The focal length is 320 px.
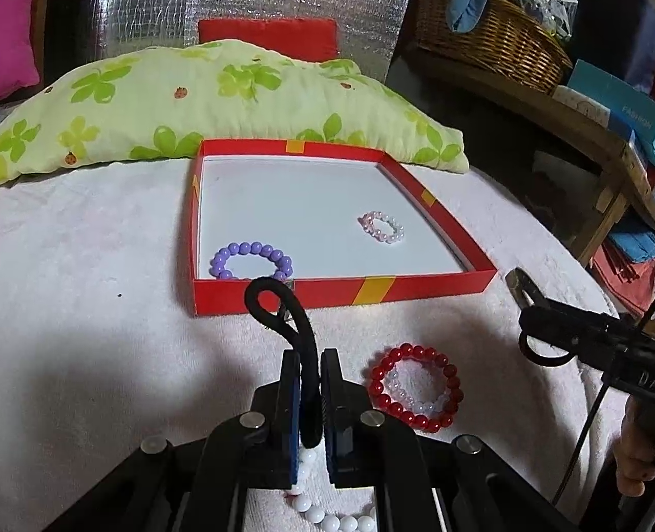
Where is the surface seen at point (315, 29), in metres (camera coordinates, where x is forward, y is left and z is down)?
(0.749, 0.022, -0.711)

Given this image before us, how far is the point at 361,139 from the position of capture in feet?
1.52

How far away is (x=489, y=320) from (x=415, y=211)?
6.58 inches

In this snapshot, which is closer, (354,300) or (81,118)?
(354,300)

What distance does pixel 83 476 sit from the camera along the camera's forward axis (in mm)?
97

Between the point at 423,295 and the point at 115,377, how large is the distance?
234mm

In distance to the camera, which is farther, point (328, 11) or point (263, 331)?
point (328, 11)

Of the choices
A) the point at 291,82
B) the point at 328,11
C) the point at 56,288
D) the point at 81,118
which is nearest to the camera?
the point at 56,288

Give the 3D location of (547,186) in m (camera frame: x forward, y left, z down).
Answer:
(0.757, -0.666, -0.244)

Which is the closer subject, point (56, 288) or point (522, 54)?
point (56, 288)

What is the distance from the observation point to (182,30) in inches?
26.17

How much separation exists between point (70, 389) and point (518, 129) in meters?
1.19

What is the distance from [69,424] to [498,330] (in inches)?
13.01

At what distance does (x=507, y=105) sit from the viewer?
59.5 cm

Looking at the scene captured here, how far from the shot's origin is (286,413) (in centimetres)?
8.1

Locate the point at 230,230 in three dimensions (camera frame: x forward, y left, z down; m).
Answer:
(0.266, 0.085, -0.032)

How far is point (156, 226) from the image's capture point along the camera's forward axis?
0.26m

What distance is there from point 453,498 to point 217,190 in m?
0.33

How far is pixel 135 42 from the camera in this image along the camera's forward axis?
0.63 m

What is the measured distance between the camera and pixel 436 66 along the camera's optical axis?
769 millimetres

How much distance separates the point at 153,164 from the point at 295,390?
37.7cm

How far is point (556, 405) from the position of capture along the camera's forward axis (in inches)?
7.89

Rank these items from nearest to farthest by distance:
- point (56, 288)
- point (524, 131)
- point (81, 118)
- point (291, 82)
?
1. point (56, 288)
2. point (81, 118)
3. point (291, 82)
4. point (524, 131)
